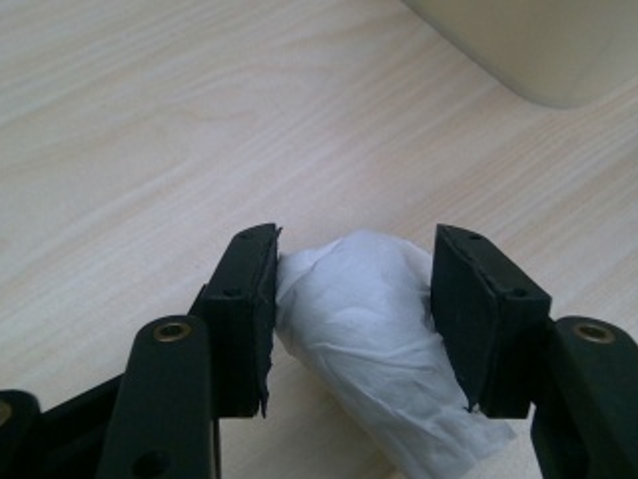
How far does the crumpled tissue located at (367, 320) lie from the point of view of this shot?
9.7 centimeters
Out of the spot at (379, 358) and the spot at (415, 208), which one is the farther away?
The spot at (415, 208)
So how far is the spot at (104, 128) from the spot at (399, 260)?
13.7 centimeters
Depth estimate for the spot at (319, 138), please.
17.3 centimeters
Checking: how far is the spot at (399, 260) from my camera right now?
11.6 centimeters
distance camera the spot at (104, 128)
17.9 centimeters
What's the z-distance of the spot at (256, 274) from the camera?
8.5 centimeters
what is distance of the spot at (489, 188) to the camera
16.1 centimeters
